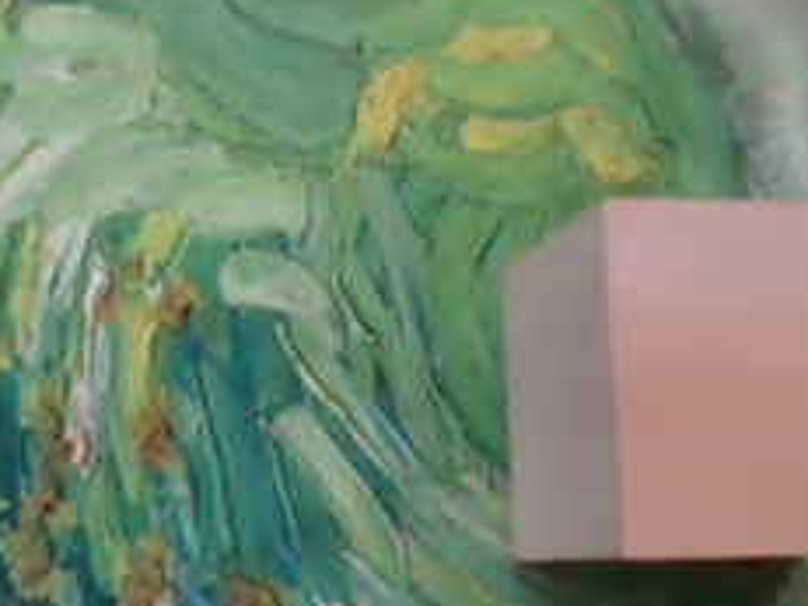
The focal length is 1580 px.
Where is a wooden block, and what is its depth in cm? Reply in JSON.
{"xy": [732, 359], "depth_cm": 25.3}
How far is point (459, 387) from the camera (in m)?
0.304
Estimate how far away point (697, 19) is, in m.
0.324
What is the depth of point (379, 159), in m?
0.306
